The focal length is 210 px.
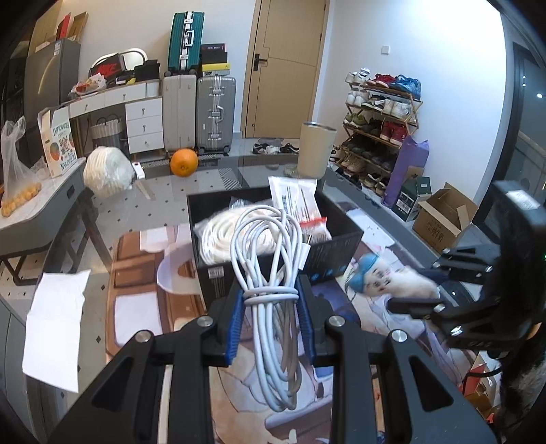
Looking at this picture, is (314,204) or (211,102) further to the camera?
(211,102)

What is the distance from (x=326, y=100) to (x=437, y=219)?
1989 mm

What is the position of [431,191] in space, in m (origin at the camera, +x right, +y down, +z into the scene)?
(1.205, -0.273, 1.234)

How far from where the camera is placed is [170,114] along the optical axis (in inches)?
56.80

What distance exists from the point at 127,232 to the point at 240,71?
226.5 cm

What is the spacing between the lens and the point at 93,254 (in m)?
0.650

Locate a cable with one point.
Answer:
(270, 273)

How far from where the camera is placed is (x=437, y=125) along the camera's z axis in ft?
3.424

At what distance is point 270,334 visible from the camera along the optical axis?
9.2 centimetres

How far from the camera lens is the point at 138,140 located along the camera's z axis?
1464mm

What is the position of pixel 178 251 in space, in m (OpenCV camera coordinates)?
(-0.124, 0.032, 0.256)

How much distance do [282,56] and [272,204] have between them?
2.463 metres

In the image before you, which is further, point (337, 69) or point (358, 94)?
point (337, 69)

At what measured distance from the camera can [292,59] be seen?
73.36 inches

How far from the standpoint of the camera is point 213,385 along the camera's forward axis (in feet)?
0.450

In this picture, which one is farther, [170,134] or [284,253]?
[170,134]

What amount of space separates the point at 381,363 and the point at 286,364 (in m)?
0.050

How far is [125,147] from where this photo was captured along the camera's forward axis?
58.17 inches
